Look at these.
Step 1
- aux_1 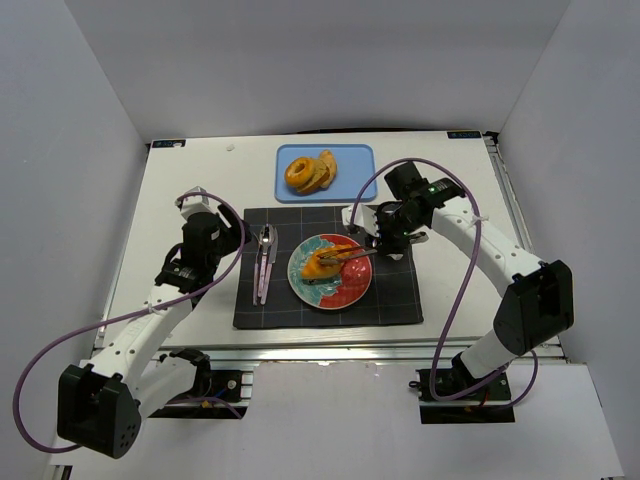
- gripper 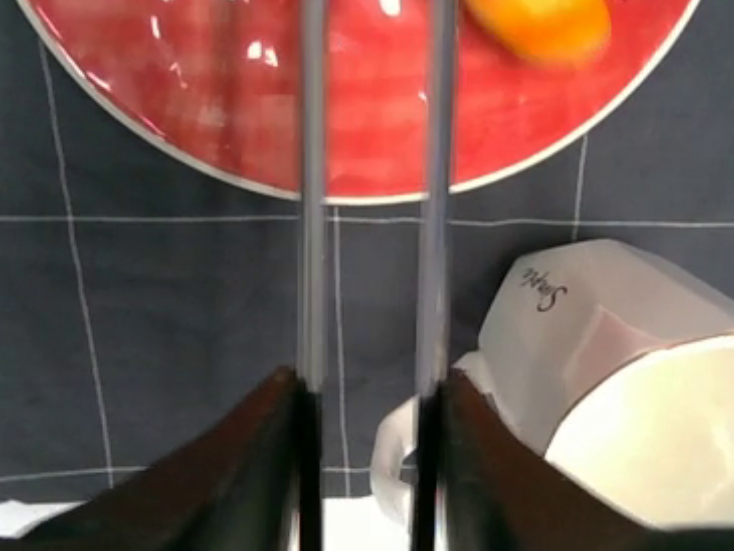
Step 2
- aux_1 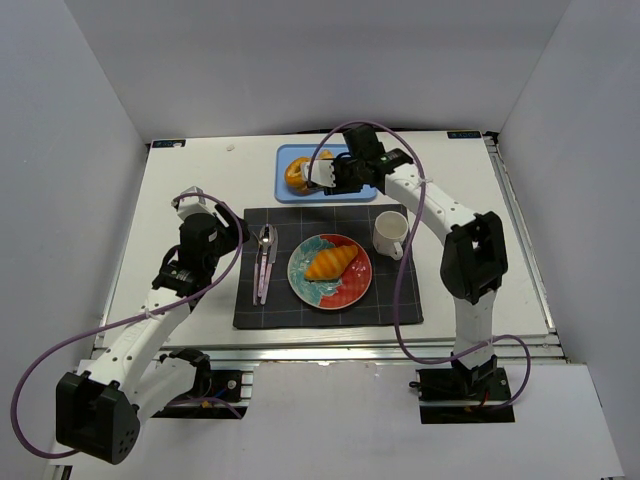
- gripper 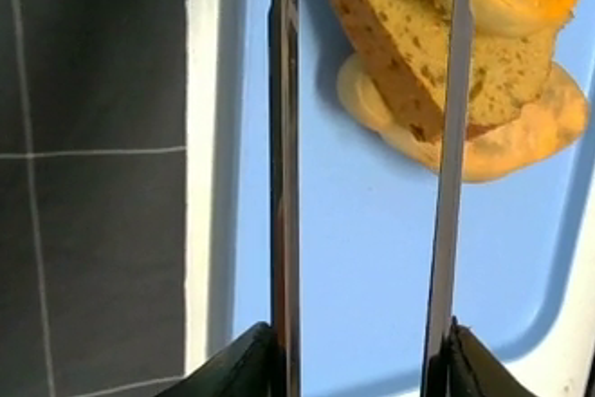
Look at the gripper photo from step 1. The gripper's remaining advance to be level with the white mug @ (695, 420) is 3.5 centimeters.
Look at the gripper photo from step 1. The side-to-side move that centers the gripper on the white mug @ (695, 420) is 9.2 centimeters to the right.
